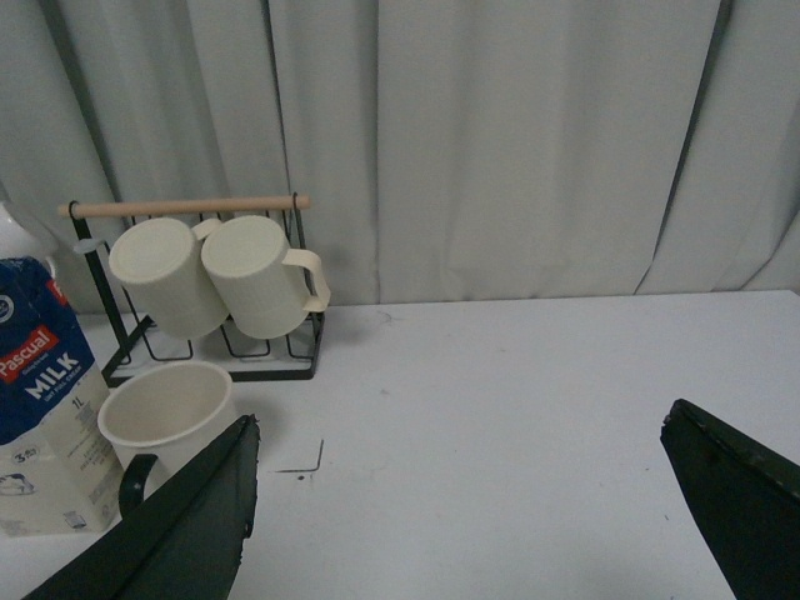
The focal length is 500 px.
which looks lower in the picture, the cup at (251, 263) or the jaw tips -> the jaw tips
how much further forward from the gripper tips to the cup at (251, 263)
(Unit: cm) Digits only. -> 30.7
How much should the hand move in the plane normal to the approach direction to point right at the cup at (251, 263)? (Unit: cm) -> 13.5 to the left, 11.0 down
